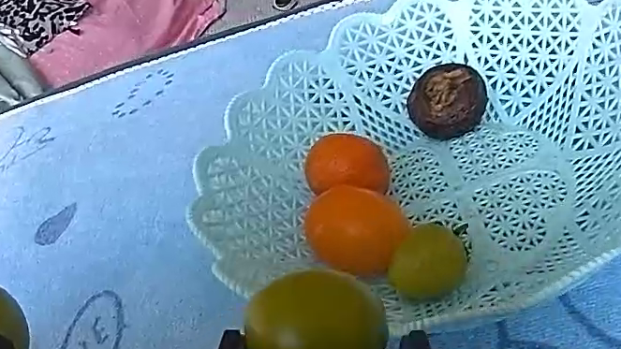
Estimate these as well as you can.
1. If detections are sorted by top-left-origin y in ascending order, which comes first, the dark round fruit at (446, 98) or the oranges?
the dark round fruit
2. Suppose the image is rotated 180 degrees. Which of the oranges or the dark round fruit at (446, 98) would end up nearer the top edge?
the oranges
